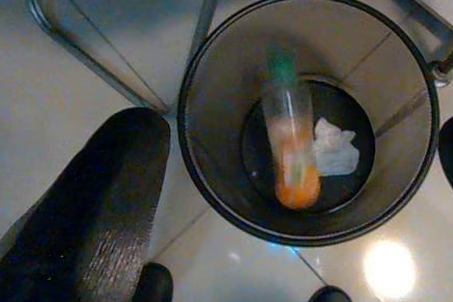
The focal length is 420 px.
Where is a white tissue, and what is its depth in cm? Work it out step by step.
Pixel: (338, 156)
Edges: (334, 125), (338, 174)
Span in the image = sqrt((338 - 334)^2 + (174 - 125)^2) = 49 px
Actual span ≈ 6.9 cm
Depth = focal length * actual span / span in the image = 420 * 6.9 / 49 = 59.1 cm
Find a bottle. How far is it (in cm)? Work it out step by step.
Pixel: (287, 100)
Edges: (280, 51), (300, 208)
Span in the image = sqrt((300 - 280)^2 + (208 - 51)^2) = 158 px
Actual span ≈ 20.1 cm
Depth = focal length * actual span / span in the image = 420 * 20.1 / 158 = 53.4 cm
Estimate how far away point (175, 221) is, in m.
0.62
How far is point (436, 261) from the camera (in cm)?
59.1
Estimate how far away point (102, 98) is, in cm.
65.6
